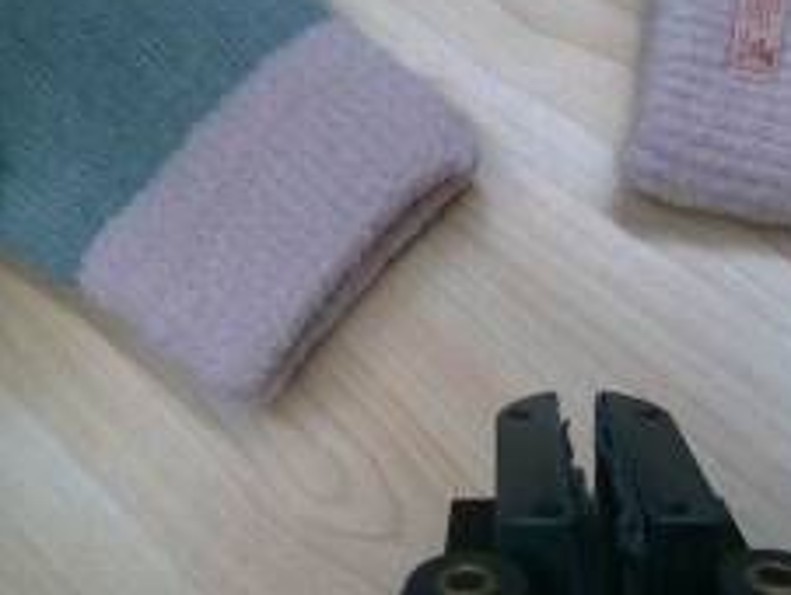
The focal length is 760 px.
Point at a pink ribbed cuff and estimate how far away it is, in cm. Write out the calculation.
Pixel: (316, 169)
Edges: (159, 344), (405, 71)
Apparent size = √((405 - 159)² + (344 - 71)²) = 367 px
True size ≈ 7.8 cm
Depth = focal length · true size / apparent size = 760 · 7.8 / 367 = 16.2 cm
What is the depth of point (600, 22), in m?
0.18
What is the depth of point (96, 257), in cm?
15.9
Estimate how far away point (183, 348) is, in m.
0.15
